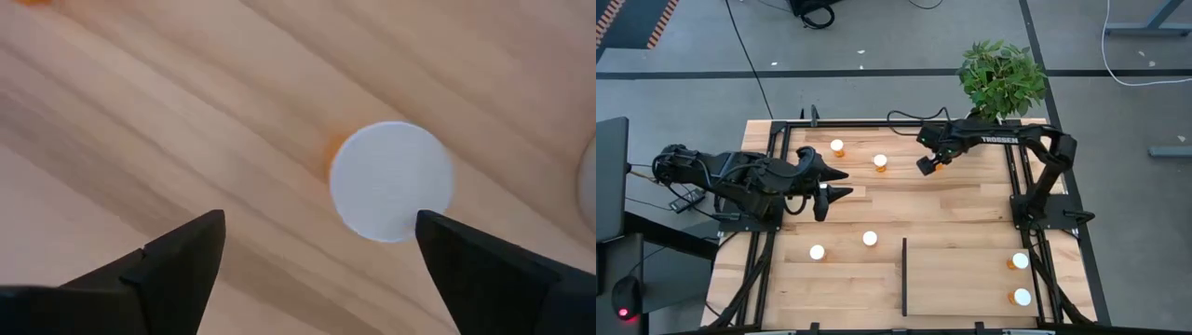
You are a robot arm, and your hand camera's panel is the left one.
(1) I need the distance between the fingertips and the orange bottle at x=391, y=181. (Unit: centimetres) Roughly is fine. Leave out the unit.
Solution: 3
